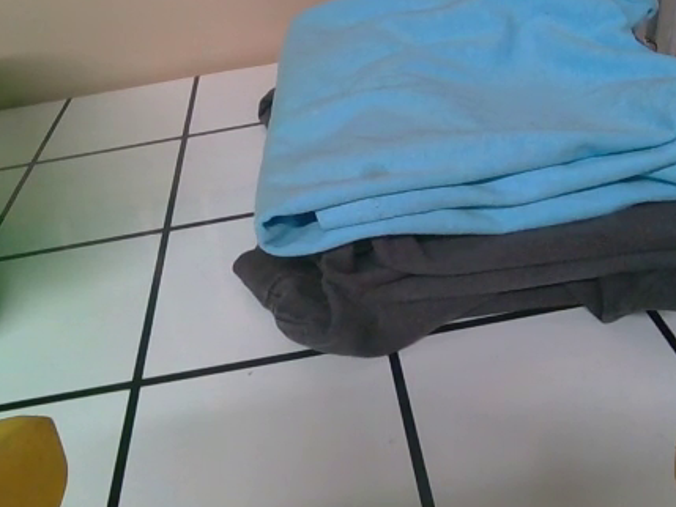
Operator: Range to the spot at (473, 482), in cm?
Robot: 19.5 centimetres
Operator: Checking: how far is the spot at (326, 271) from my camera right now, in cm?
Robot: 23.0 centimetres
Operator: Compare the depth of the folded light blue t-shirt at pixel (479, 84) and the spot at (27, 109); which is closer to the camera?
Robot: the folded light blue t-shirt at pixel (479, 84)
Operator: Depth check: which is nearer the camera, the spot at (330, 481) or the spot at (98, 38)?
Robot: the spot at (330, 481)
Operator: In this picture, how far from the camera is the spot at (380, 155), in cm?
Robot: 23.4 centimetres
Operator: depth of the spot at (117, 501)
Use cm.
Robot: 20.8 centimetres
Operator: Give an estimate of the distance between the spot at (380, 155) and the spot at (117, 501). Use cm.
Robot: 14.9 centimetres
